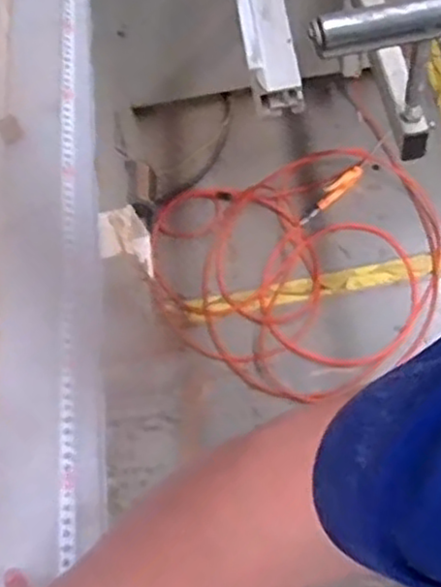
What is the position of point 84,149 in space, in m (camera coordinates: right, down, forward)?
(-0.145, -0.156, 0.758)

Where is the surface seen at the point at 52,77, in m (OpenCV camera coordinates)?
(-0.192, -0.247, 0.795)

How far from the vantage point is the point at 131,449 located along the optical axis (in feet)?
5.044

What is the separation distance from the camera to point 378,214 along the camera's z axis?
63.32 inches

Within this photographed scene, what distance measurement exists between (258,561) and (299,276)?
125.9 cm

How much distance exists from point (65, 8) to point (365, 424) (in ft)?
2.316

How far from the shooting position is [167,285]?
1.619 meters

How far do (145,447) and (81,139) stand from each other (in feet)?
2.973

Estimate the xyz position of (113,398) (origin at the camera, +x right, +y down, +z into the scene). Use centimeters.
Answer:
(-21.1, 20.3, 153.5)

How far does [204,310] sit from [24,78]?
87.5 cm

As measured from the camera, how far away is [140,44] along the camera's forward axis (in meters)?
1.454

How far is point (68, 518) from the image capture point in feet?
2.111

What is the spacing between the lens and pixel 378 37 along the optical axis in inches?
31.13

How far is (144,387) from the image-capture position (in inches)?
60.22

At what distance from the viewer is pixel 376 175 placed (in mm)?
1626

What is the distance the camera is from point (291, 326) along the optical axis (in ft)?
5.092

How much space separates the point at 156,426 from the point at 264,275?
382 mm
